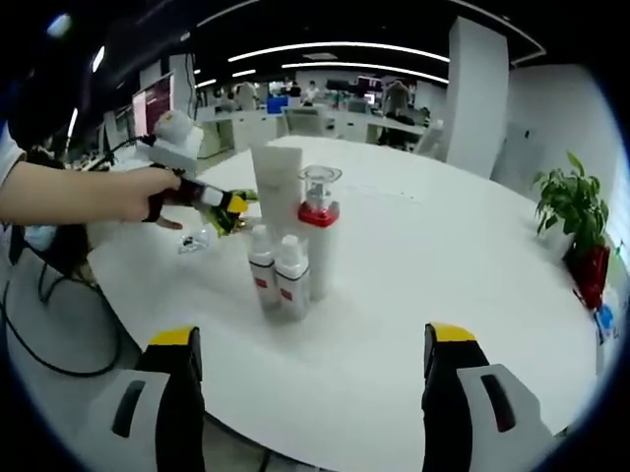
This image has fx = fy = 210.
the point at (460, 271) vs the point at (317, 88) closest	the point at (460, 271)
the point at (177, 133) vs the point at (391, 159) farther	the point at (391, 159)
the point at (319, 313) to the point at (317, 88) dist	637.5 cm
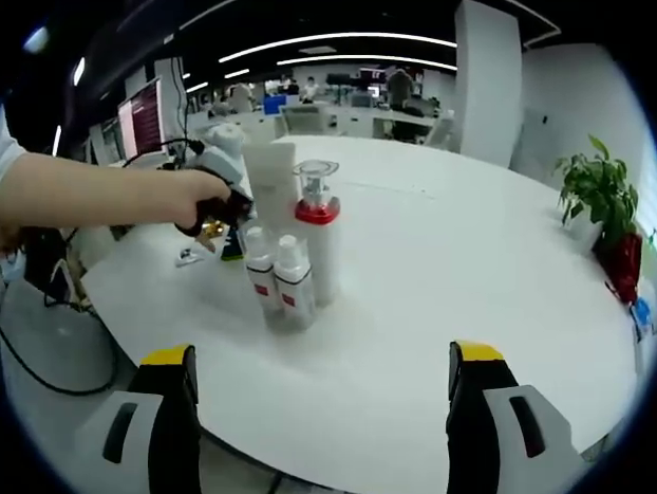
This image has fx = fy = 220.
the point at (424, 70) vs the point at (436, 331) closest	the point at (436, 331)
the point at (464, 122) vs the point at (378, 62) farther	the point at (378, 62)
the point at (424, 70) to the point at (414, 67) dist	26.6 cm
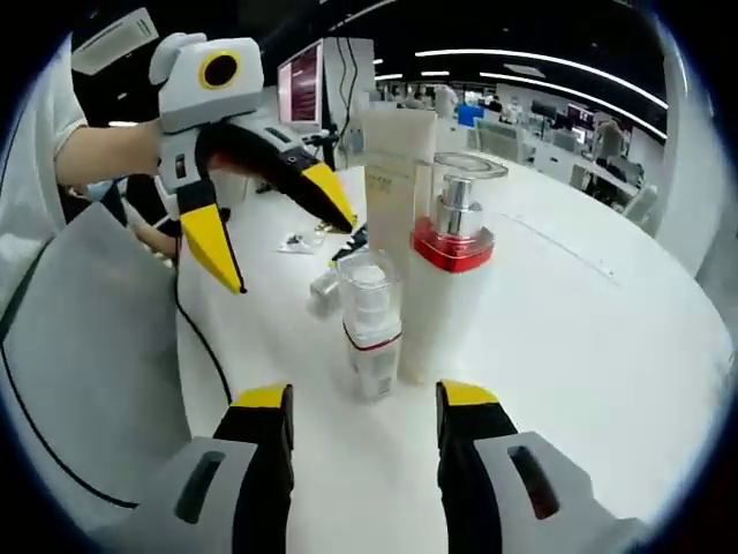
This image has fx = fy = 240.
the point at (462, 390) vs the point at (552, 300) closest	the point at (462, 390)
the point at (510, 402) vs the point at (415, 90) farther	the point at (415, 90)
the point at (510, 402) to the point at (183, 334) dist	35.6 cm
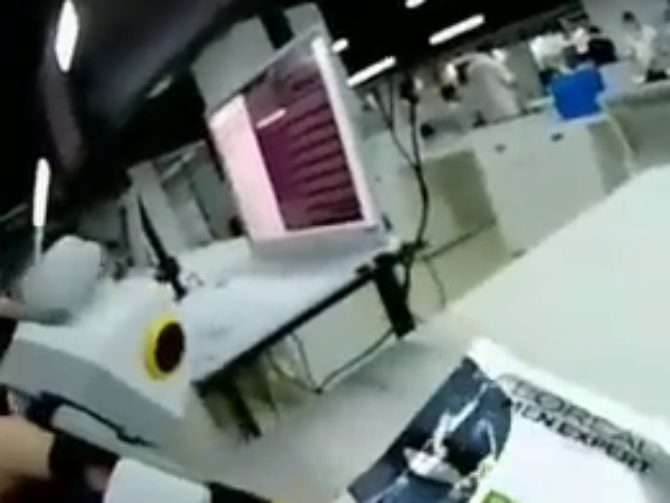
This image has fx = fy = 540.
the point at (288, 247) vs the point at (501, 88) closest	the point at (288, 247)
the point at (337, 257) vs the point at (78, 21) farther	the point at (78, 21)
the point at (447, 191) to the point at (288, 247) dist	334.1 cm
